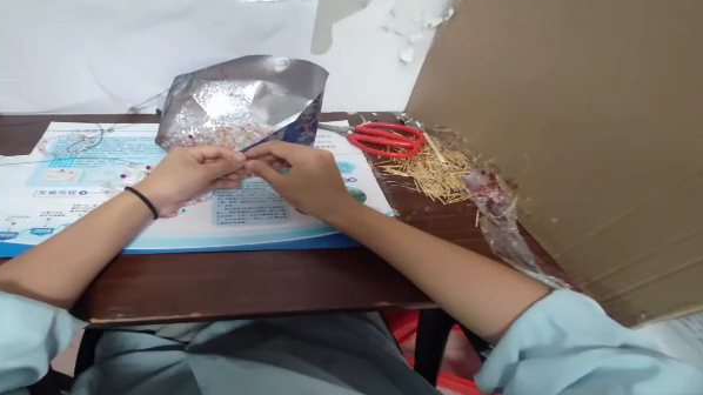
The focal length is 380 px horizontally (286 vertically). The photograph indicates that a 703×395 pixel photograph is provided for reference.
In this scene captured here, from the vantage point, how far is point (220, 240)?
346 millimetres

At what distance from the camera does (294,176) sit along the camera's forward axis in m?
0.340

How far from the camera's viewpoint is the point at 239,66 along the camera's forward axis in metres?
0.477

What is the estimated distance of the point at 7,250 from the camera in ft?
0.948

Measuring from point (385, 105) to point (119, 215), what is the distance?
0.453m

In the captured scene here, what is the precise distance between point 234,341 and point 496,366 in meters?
0.248

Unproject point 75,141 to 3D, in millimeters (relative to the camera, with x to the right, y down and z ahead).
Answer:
(-354, -97, 422)

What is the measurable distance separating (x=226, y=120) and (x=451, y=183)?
308 millimetres

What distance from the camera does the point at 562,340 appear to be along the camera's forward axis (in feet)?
0.950

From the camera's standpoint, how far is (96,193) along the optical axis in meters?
0.366

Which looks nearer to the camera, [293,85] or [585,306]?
[585,306]

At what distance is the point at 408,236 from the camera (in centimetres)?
34.0

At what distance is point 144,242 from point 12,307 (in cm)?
13.4

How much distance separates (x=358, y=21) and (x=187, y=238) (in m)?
0.405

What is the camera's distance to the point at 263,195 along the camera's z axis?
41.2 cm

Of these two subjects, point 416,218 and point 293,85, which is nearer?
point 416,218

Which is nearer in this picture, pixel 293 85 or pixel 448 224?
pixel 448 224

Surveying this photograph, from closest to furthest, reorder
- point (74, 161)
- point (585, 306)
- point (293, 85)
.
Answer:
1. point (585, 306)
2. point (74, 161)
3. point (293, 85)

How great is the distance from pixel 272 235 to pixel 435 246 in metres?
0.147

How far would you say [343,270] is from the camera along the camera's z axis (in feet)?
1.167

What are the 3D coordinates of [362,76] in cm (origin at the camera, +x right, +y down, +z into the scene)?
(1.2, -22.9, 55.4)

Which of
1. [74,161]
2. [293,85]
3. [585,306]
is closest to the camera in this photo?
[585,306]

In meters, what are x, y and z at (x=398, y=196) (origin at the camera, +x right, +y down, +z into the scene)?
(0.050, -0.001, 0.455)
